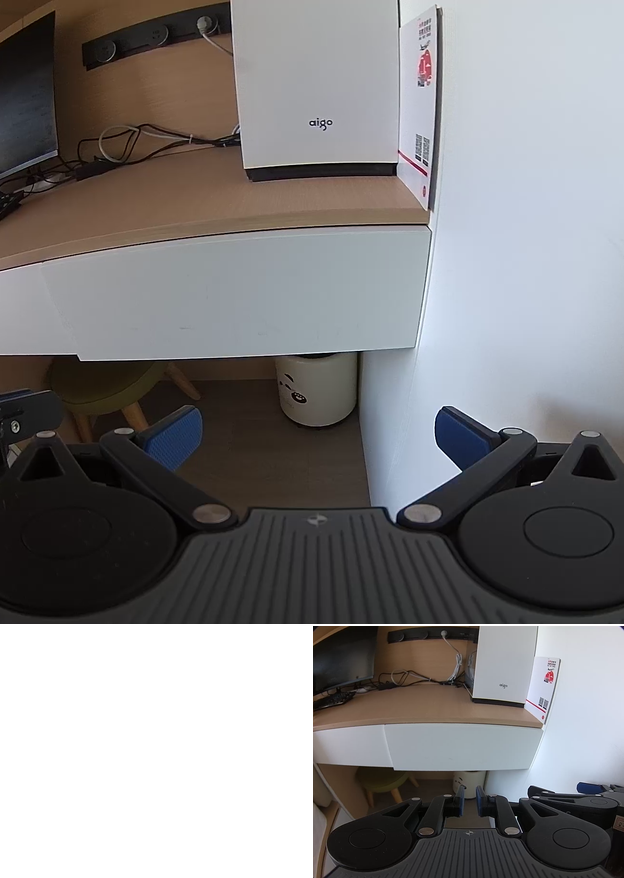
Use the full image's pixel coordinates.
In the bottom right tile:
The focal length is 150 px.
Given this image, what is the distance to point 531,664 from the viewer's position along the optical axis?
0.352m

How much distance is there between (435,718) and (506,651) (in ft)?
0.944

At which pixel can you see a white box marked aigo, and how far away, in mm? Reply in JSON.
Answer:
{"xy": [504, 665], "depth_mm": 363}

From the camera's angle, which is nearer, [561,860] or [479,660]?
[561,860]

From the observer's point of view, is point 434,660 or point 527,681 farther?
point 434,660

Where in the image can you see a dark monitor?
[342, 657]

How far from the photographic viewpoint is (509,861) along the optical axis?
42 mm

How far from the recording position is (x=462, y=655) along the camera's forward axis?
58.9 cm

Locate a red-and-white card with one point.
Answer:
(544,688)

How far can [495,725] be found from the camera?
35.2cm

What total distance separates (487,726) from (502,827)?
31.0 centimetres

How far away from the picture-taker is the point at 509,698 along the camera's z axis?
1.394 ft

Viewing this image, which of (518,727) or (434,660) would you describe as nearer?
(518,727)

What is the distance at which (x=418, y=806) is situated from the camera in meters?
0.086

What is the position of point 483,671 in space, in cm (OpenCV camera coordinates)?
(4.3, -25.2, 38.1)

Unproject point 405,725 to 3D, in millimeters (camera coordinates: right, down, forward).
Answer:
(-170, -81, 355)

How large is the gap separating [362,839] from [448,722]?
0.333m

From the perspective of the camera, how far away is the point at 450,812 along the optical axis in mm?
97

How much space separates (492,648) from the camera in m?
0.332

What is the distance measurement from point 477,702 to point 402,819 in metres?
0.428

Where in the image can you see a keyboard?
[332, 700]
